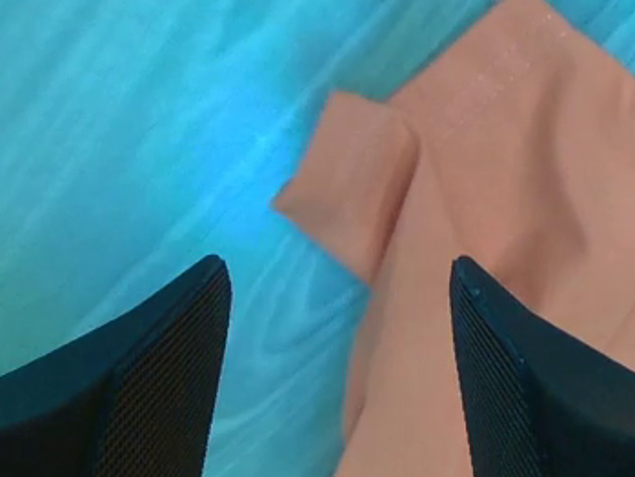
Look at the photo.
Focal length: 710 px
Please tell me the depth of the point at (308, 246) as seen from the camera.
24.1 centimetres

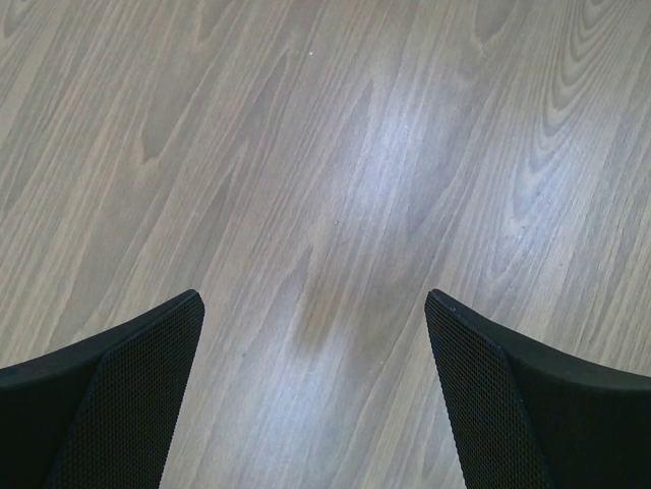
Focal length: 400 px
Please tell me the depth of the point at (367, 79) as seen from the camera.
30.7 centimetres

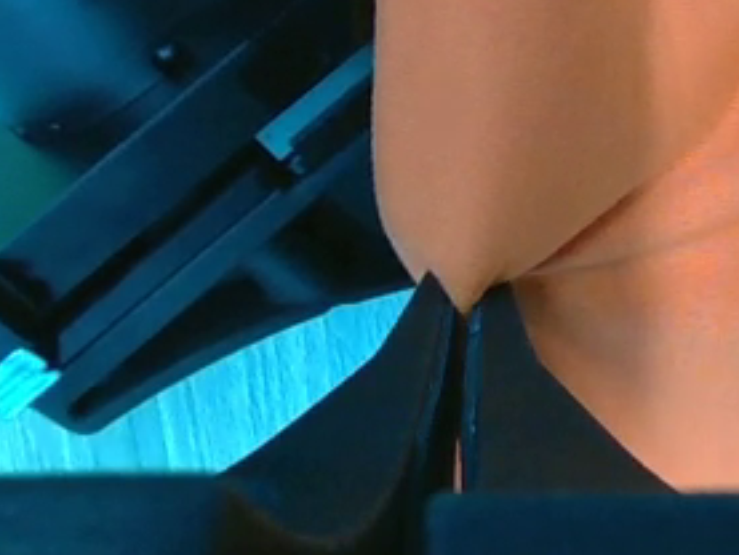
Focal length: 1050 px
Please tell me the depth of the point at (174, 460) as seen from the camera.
27.9 centimetres

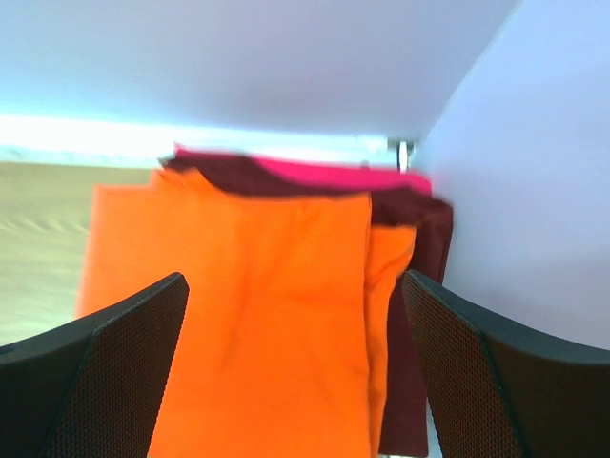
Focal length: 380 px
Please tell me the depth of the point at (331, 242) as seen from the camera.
31.4 centimetres

